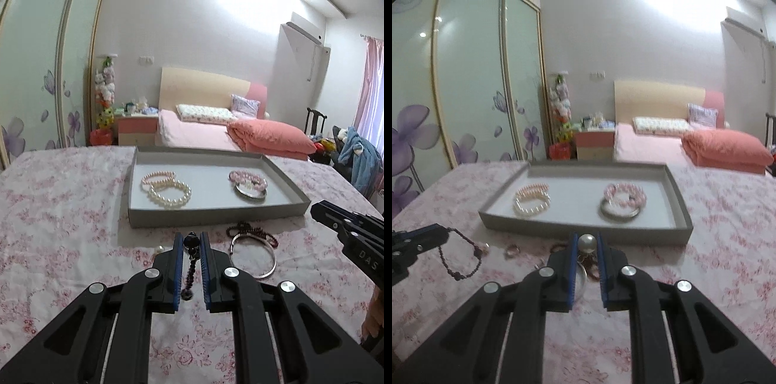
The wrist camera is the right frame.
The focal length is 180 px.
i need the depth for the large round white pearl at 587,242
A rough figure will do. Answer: 5 inches or so.
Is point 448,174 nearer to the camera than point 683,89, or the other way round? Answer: Point 448,174, it seems.
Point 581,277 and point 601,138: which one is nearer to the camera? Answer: The closer one is point 581,277.
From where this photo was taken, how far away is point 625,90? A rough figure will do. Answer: I'd say 75 inches.
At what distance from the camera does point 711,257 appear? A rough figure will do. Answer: The depth is 8 inches.
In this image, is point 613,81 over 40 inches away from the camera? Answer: Yes
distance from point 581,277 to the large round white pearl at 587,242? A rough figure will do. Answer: The distance is about 4 inches.
